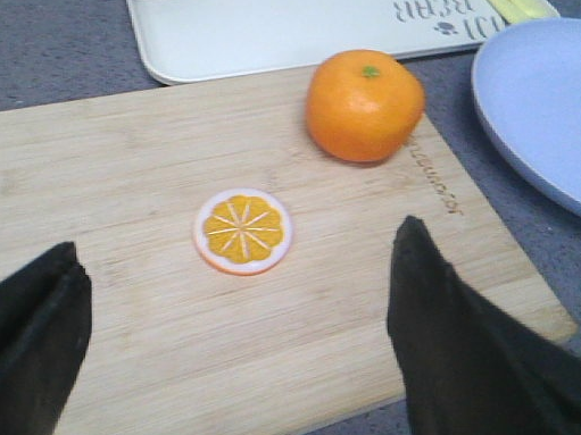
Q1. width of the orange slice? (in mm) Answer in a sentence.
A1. The true width of the orange slice is 56 mm.

